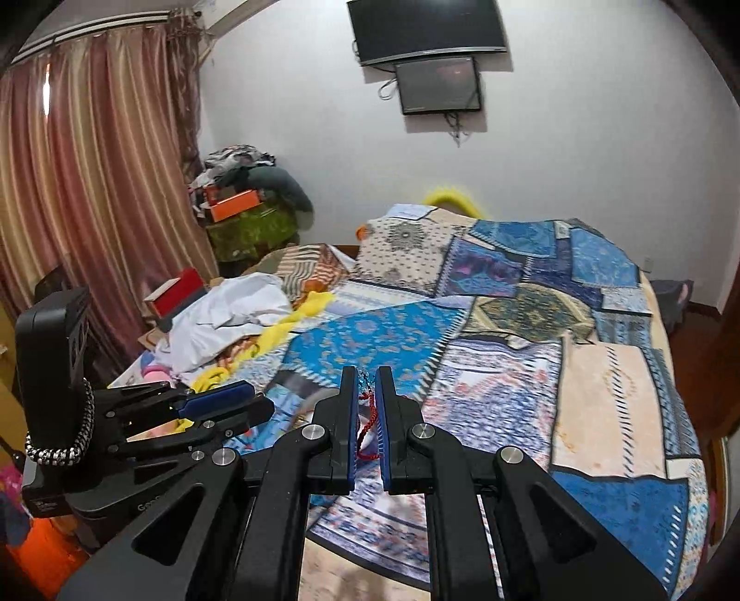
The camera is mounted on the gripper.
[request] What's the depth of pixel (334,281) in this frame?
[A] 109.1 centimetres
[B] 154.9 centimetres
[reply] [A]
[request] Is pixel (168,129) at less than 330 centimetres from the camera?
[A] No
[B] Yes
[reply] [B]
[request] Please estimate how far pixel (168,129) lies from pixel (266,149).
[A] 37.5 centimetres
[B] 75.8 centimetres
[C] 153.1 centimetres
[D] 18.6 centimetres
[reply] [B]
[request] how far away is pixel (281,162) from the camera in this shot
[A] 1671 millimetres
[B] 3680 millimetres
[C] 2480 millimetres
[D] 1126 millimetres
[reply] [A]
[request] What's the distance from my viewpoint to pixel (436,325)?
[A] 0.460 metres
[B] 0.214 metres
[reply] [A]
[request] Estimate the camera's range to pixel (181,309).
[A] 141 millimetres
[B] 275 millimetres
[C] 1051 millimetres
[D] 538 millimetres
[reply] [C]
